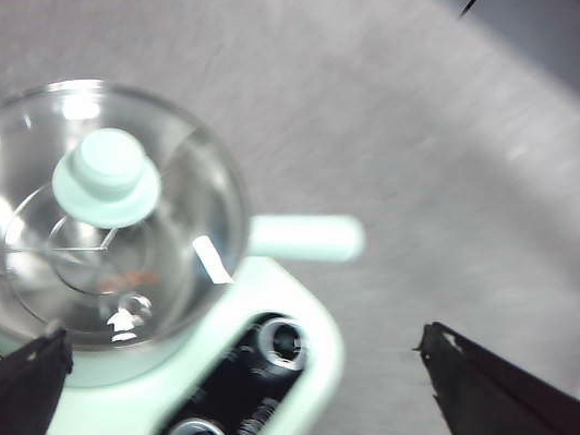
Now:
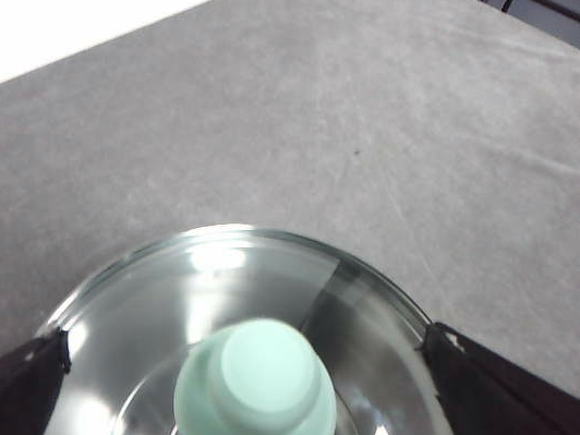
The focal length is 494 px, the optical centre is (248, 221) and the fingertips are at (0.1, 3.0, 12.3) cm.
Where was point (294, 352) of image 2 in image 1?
[129, 146]
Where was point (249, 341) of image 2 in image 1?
[100, 139]
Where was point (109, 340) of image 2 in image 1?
[5, 156]
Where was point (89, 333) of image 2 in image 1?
out of view
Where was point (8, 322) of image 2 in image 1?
out of view
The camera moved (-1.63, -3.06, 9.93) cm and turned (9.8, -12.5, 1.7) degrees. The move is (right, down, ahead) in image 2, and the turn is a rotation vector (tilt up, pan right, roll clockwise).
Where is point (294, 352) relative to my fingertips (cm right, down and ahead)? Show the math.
In image 1: (129, 146)
Lens distortion: small
With the camera's turn undone = (129, 146) rotated by (-9.8, 12.5, -1.7) degrees = (239, 234)
Disparity in y = 234 − 352 = -118 px
Pixels from centre = 234 − 221 = 13 px
Depth = (focal length × move down − pixels from centre × move ahead) ÷ disparity = (494 × (-3.06) − 13 × 9.93) ÷ (-118) = (-1511.64 − 129.09) ÷ (-118) = -1640.73 ÷ (-118) = 13.9 cm
Right of the camera = (x − centre x) × depth ÷ focal length = (294 − 248) × 13.9 ÷ 494 = 1.3 cm
Down from the camera = (y − centre y) × depth ÷ focal length = (352 − 221) × 13.9 ÷ 494 = 3.7 cm
Offset = (right, down, depth) − fingertips = (1.3, 3.7, 13.9) − (0.1, 3.0, 12.3) = (1.2, 0.7, 1.6) cm
Is that point where the fingertips would close? maybe
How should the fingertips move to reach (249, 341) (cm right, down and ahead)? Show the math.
In image 1: (100, 139)
Lens distortion: small
With the camera's turn undone = (100, 139) rotated by (-9.8, 12.5, -1.7) degrees = (212, 229)
Disparity in y = 229 − 341 = -112 px
Pixels from centre = 229 − 221 = 8 px
Depth = (focal length × move down − pixels from centre × move ahead) ÷ disparity = (494 × (-3.06) − 8 × 9.93) ÷ (-112) = (-1511.64 − 79.44) ÷ (-112) = -1591.08 ÷ (-112) = 14.2 cm
Right of the camera = (x − centre x) × depth ÷ focal length = (249 − 248) × 14.2 ÷ 494 = 0.0 cm
Down from the camera = (y − centre y) × depth ÷ focal length = (341 − 221) × 14.2 ÷ 494 = 3.4 cm
Offset = (right, down, depth) − fingertips = (0.0, 3.4, 14.2) − (0.1, 3.0, 12.3) = (-0.1, 0.4, 1.9) cm
Is that point where the fingertips would close? no
